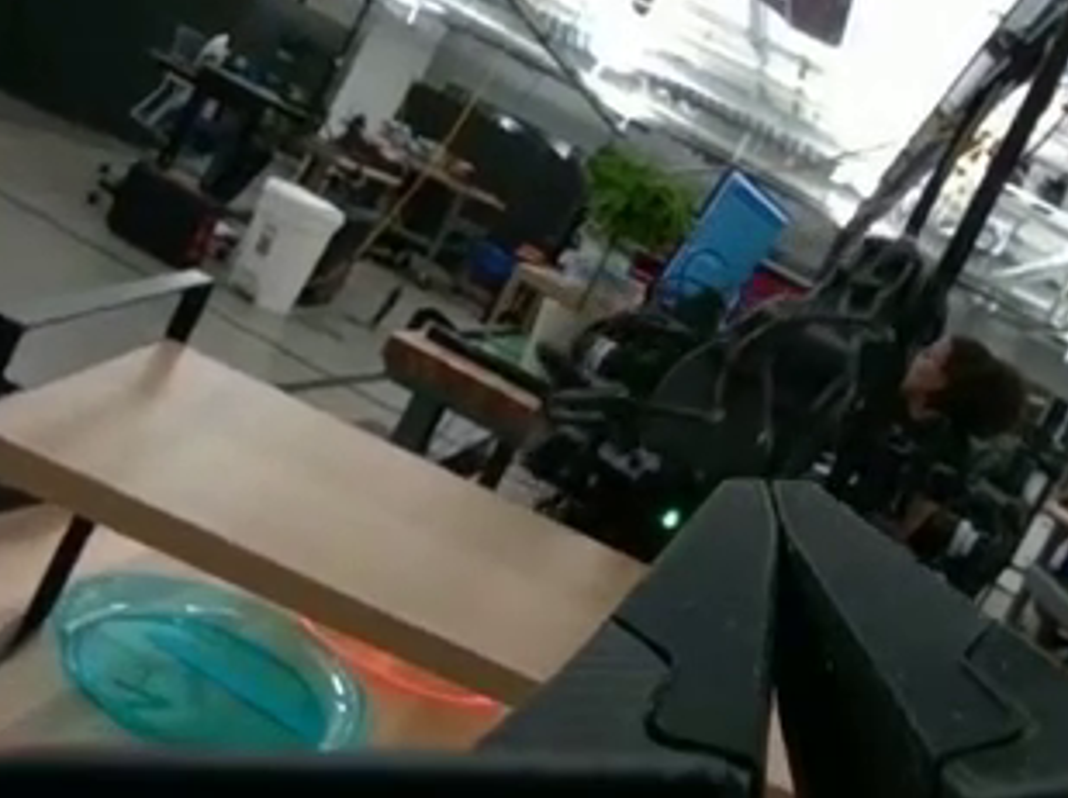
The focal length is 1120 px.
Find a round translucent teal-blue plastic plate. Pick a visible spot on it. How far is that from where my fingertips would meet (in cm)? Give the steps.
Where the fingertips would meet: at (781, 532), depth ≈ 11.0 cm
Round translucent teal-blue plastic plate: at (198, 668), depth ≈ 56.6 cm
Ahead = object depth − fingertip depth = 56.6 − 11.0 = 45.6 cm
Right of the fingertips ≈ -25.4 cm
Down from the fingertips ≈ 15.0 cm
Straight-line distance = √(ahead² + right² + down²) = √(45.6² + (-25.4)² + 15.0²) = 54.3 cm
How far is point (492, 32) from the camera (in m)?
5.203
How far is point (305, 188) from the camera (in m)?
5.300
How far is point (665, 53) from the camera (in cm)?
509.9
